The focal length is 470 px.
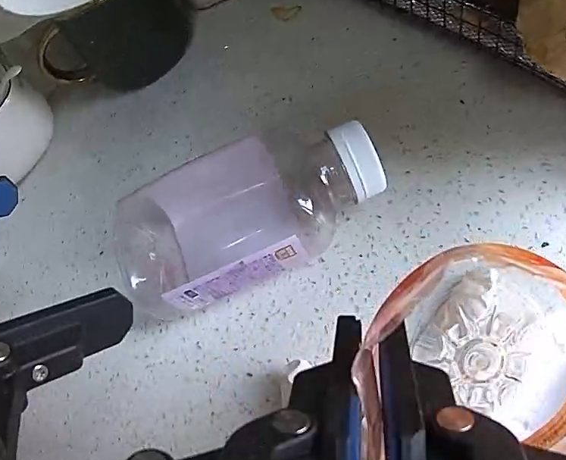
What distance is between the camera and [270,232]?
0.727 feet

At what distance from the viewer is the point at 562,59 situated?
16.9 centimetres

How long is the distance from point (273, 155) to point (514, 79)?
0.512 ft

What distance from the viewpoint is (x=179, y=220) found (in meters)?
0.23

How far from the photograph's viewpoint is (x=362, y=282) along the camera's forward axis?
235 mm

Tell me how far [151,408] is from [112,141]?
0.19 metres

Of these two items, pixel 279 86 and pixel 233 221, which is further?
pixel 279 86

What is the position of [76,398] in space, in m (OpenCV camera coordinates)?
(-0.133, 0.105, 0.260)

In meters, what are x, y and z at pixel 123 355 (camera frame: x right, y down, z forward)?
(-0.097, 0.074, 0.261)

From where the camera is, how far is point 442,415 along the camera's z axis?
0.252ft

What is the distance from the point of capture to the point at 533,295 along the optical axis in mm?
114

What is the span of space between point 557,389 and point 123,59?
1.093 ft

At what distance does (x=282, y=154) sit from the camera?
24.1 cm

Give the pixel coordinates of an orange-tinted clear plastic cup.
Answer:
(505, 349)

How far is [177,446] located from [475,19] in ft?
0.97

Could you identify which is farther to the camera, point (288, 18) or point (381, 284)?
point (288, 18)

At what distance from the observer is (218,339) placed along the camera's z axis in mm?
247

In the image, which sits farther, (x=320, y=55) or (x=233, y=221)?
(x=320, y=55)

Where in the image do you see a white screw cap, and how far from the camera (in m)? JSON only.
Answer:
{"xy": [359, 156], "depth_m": 0.212}
